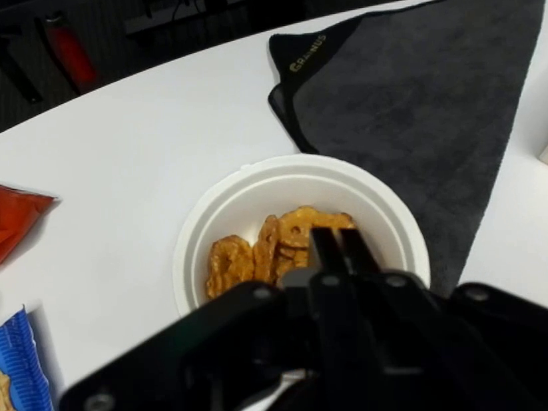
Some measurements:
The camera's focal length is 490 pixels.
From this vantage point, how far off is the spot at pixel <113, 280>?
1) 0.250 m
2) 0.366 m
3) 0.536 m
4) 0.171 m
2
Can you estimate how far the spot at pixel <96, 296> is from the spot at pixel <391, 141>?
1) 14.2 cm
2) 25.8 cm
2
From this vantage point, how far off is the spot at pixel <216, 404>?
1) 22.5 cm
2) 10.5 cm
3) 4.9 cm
2
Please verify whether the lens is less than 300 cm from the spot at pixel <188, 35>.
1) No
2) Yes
2
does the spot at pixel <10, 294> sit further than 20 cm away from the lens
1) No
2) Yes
2
